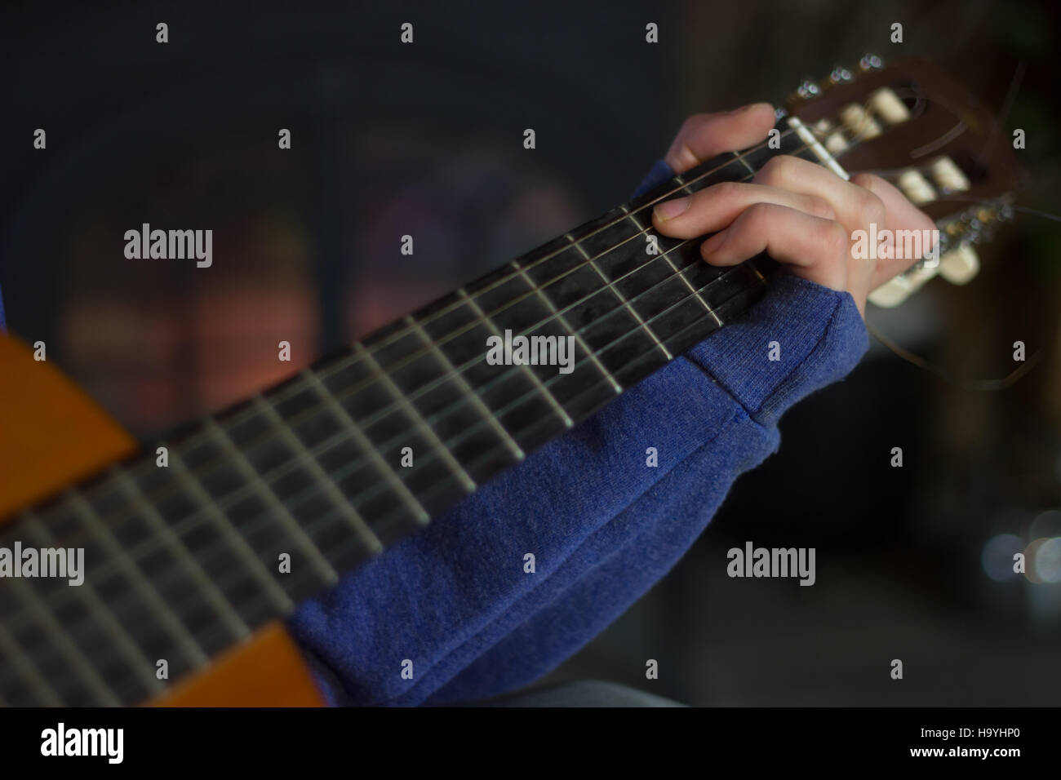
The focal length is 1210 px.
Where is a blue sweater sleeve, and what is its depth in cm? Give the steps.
Pixel: (577, 519)
Edges: (335, 702), (853, 307)
Span in the image = √((853 - 335)² + (702 - 307)²) = 651 px
Actual span ≈ 29.3 cm
Distance = focal length · actual span / span in the image = 1210 · 29.3 / 651 = 54.5 cm
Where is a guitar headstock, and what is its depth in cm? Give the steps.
Pixel: (916, 154)
Edges: (842, 67), (987, 239)
Span in the image = √((987 - 842)² + (239 - 67)²) = 225 px
Actual span ≈ 11.8 cm
Distance = focal length · actual span / span in the image = 1210 · 11.8 / 225 = 63.5 cm
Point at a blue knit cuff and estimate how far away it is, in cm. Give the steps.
Pixel: (785, 347)
Edges: (715, 378), (858, 311)
Span in the image = √((858 - 715)² + (378 - 311)²) = 158 px
Actual span ≈ 7.0 cm
Distance = focal length · actual span / span in the image = 1210 · 7.0 / 158 = 53.6 cm
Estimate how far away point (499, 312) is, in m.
0.504
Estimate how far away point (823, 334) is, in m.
0.537
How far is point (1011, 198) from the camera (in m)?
0.647
